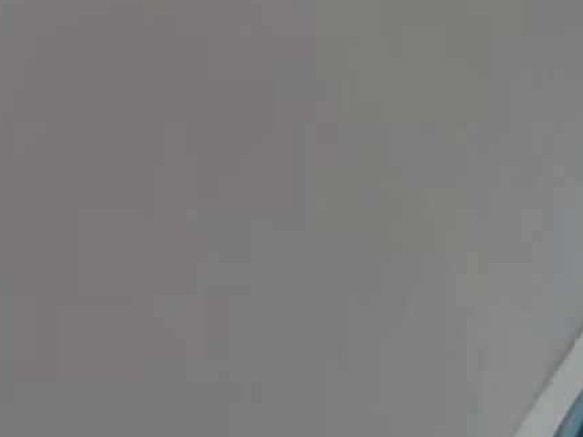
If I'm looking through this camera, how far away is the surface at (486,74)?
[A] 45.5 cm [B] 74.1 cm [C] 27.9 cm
A
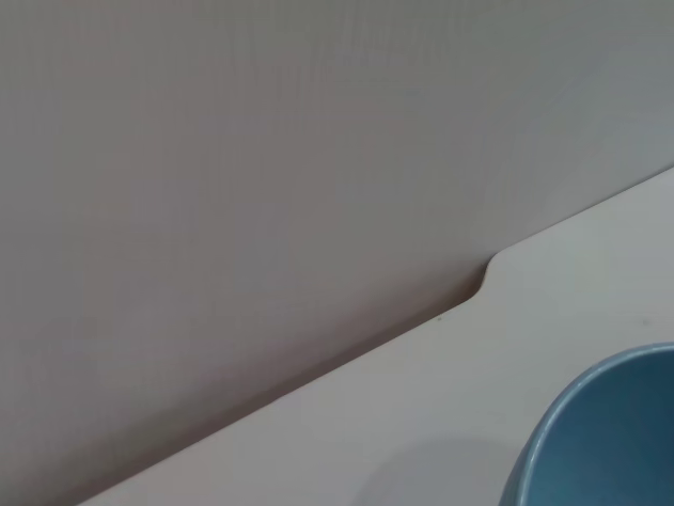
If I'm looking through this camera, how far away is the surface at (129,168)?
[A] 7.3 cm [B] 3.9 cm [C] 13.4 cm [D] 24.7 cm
D
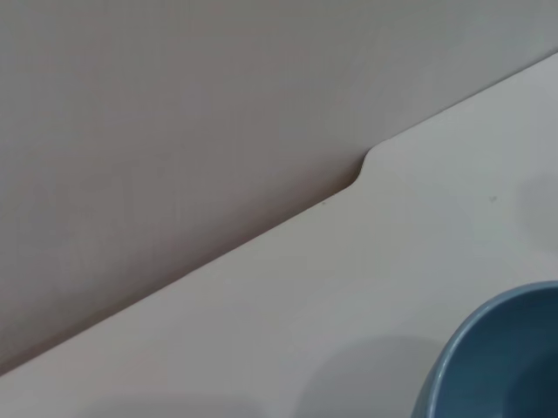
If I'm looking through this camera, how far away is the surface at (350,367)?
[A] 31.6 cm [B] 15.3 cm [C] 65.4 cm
A
